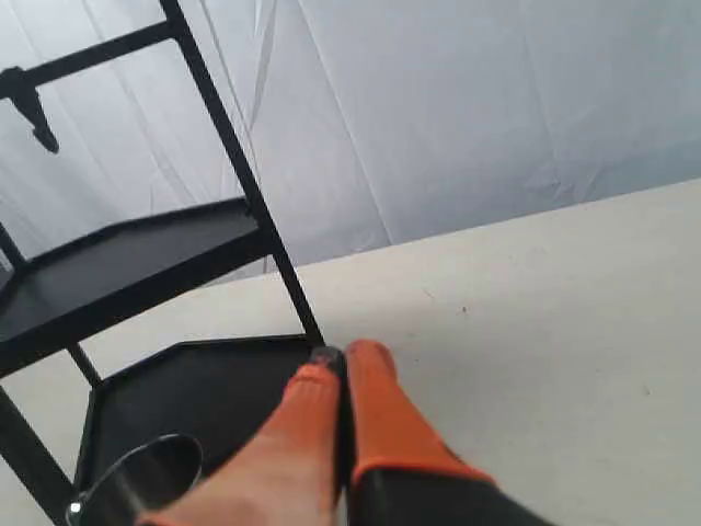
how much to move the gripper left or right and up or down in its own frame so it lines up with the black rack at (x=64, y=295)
Shift 21.1 cm left and 11.0 cm down.
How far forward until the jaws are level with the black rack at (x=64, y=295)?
I'd say 27.1 cm.
